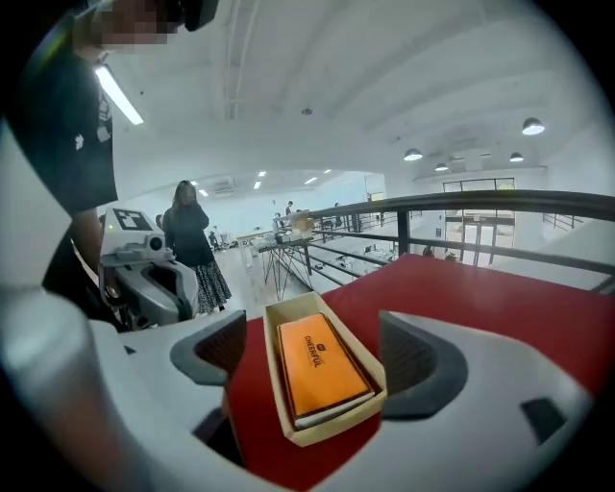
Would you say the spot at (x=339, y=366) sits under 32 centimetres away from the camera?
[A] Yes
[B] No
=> [A] Yes
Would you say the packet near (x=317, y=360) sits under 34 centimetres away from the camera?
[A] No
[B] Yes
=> [B] Yes
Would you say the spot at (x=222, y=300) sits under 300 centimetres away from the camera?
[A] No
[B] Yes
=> [B] Yes
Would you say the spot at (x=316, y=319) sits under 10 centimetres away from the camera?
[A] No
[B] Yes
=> [A] No
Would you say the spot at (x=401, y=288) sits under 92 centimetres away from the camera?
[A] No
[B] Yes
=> [B] Yes
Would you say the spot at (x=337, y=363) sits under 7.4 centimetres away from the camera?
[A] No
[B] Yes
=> [A] No
